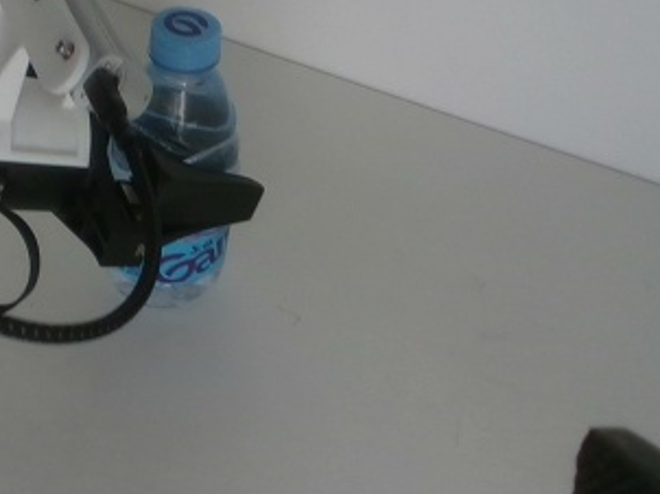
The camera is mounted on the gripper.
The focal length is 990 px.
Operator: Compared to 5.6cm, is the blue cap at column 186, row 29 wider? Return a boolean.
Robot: False
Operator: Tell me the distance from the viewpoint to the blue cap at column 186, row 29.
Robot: 45.6cm.
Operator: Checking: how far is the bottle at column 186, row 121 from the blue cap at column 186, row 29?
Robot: 4.2cm.
